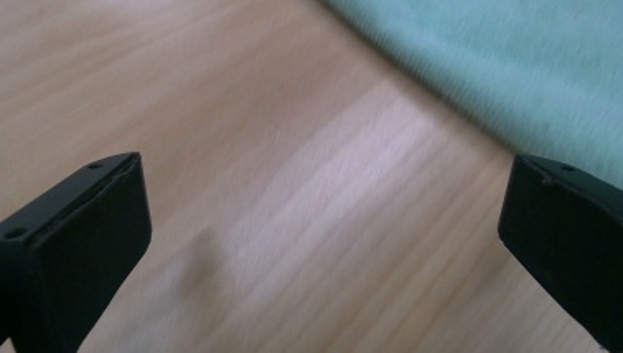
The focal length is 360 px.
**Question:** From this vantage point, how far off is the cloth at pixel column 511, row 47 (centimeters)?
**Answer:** 15.1 centimeters

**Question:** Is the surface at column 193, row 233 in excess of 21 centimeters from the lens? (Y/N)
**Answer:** N

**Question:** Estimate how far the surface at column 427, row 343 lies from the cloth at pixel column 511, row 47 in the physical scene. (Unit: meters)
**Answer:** 0.123 meters

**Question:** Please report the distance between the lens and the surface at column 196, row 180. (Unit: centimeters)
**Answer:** 12.8 centimeters

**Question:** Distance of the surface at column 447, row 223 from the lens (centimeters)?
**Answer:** 12.3 centimeters

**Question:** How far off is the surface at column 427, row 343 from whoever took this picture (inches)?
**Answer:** 4.3 inches

